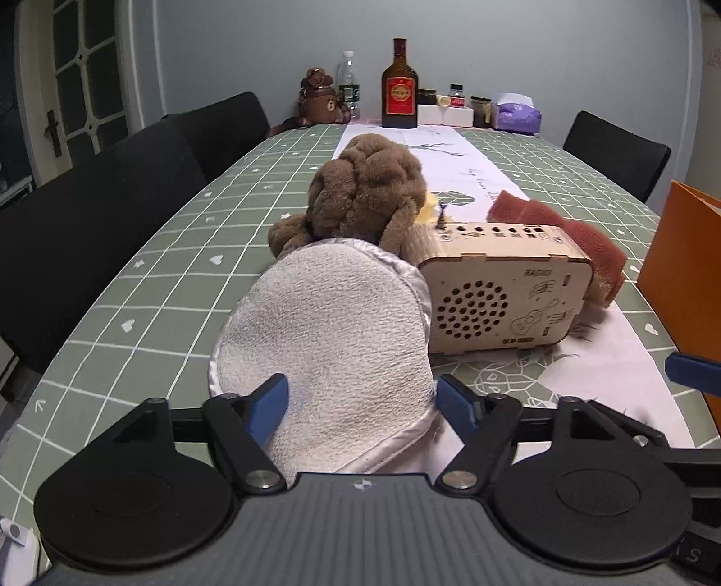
Prompt: Which of the surface at (615,284) and the long table near (149,289) is at the front, depth-wise?
Response: The surface at (615,284)

Prompt: So how far away from us is the brown plush toy near (365,199) in this picture? Report lengths in centimeters.
Response: Around 20.0 cm

Prompt: Is it the surface at (295,188) or the surface at (552,315) that's farther from the camera?
Response: The surface at (295,188)

Prompt: Give me the direct distance from the long table near (149,289) to the brown plush toy near (365,199). Report lengths in centimeters.
Response: Around 21.7 cm

Prompt: The surface at (243,112) vs the surface at (467,382), which is nearer the lens?
Response: The surface at (467,382)

